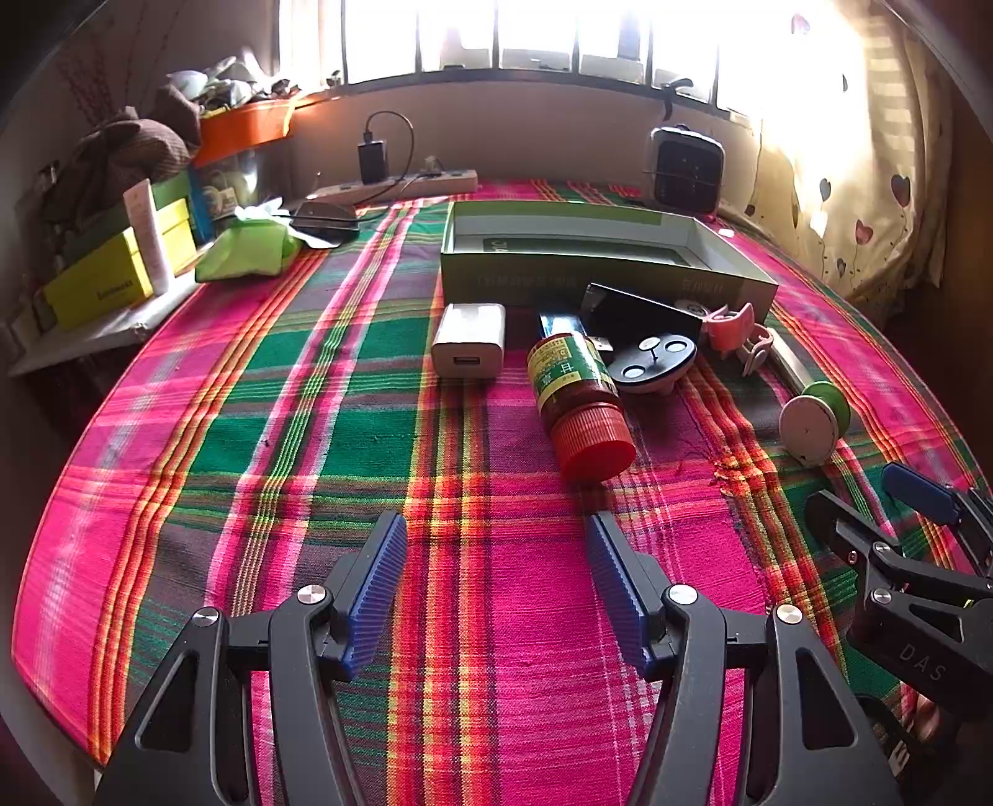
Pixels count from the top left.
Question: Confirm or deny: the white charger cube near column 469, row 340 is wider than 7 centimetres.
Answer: No.

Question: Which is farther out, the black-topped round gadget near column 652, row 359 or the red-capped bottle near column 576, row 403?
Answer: The black-topped round gadget.

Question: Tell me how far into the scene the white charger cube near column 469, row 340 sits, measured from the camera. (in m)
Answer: About 0.168 metres.

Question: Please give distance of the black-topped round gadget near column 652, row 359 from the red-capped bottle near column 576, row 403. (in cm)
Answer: About 6.2 centimetres.

